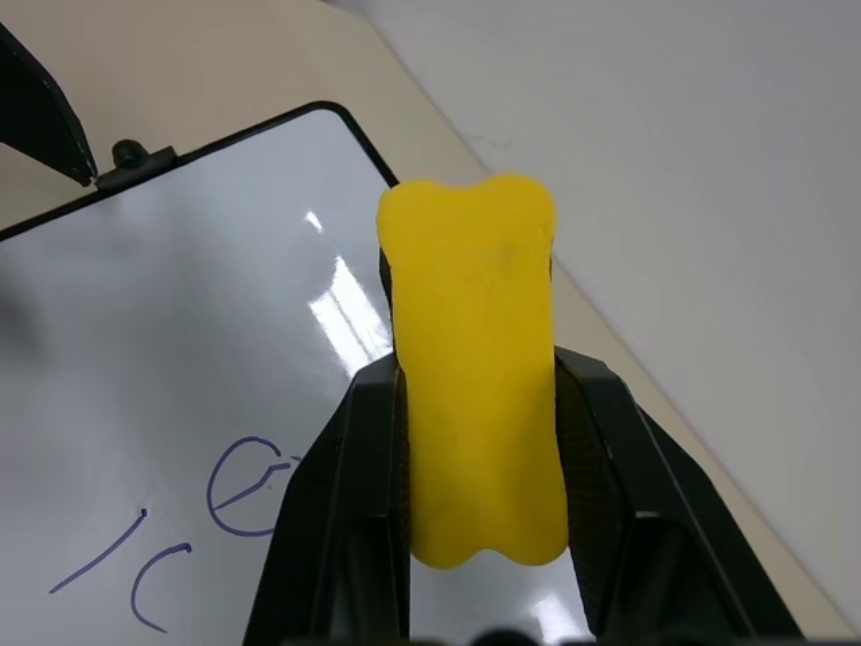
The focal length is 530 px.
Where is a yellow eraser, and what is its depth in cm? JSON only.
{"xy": [467, 249], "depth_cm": 9.4}
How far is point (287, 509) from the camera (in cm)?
6.4
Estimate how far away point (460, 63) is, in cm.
43.4
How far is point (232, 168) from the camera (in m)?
0.210
